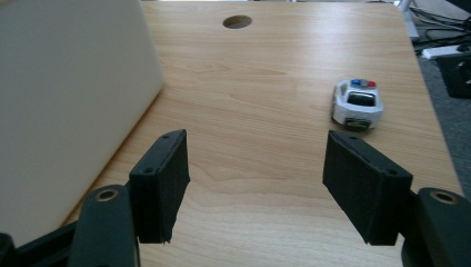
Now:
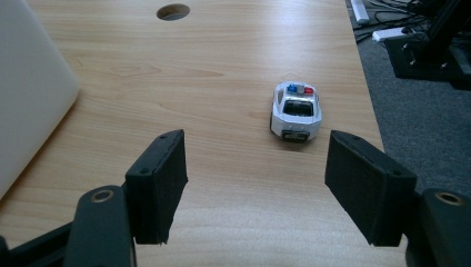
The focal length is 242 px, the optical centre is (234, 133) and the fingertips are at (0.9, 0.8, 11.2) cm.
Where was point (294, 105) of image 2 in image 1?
[357, 97]
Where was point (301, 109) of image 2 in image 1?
[364, 100]
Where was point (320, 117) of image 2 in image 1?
[382, 108]
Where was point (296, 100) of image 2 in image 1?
[359, 92]
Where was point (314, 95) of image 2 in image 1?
[377, 88]
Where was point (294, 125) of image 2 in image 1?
[358, 113]
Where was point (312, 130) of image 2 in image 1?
[374, 119]
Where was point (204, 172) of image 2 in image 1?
[273, 151]
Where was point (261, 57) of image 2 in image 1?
[319, 60]
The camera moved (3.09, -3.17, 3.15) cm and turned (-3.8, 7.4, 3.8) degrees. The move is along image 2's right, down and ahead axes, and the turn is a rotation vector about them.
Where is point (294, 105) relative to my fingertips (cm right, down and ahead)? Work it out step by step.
Same point in image 1: (357, 97)
Lens distortion: small
With the camera's turn undone = (357, 97) rotated by (3.8, -7.4, -3.8) degrees = (318, 76)
Parallax in y = 76 − 105 = -29 px
Pixels from centre = 76 − 133 = -57 px
Depth = (focal length × move down − pixels from centre × move ahead) / parallax = (242 × (-3.17) − (-57) × 3.15) / (-29) = (-767.14 − (-179.55)) / (-29) = -587.59 / (-29) = 20.3 cm
Right of the camera = (x − centre x) × depth / focal length = (294 − 234) × 20.3 / 242 = 5.0 cm
Down from the camera = (y − centre y) × depth / focal length = (105 − 133) × 20.3 / 242 = -2.3 cm
From the fingertips = (right, down, depth) − fingertips = (5.0, -2.3, 20.3) − (0.9, 0.8, 11.2) = (4.1, -3.1, 9.1) cm
Is that point where the fingertips would close? no
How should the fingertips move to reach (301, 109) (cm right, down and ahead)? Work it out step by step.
Same point in image 1: (364, 100)
Lens distortion: small
With the camera's turn undone = (364, 100) rotated by (3.8, -7.4, -3.8) degrees = (325, 79)
Parallax in y = 79 − 109 = -30 px
Pixels from centre = 79 − 133 = -54 px
Depth = (focal length × move down − pixels from centre × move ahead) / parallax = (242 × (-3.17) − (-54) × 3.15) / (-30) = (-767.14 − (-170.1)) / (-30) = -597.04 / (-30) = 19.9 cm
Right of the camera = (x − centre x) × depth / focal length = (301 − 234) × 19.9 / 242 = 5.5 cm
Down from the camera = (y − centre y) × depth / focal length = (109 − 133) × 19.9 / 242 = -2.0 cm
From the fingertips = (right, down, depth) − fingertips = (5.5, -2.0, 19.9) − (0.9, 0.8, 11.2) = (4.6, -2.8, 8.7) cm
Is that point where the fingertips would close? no
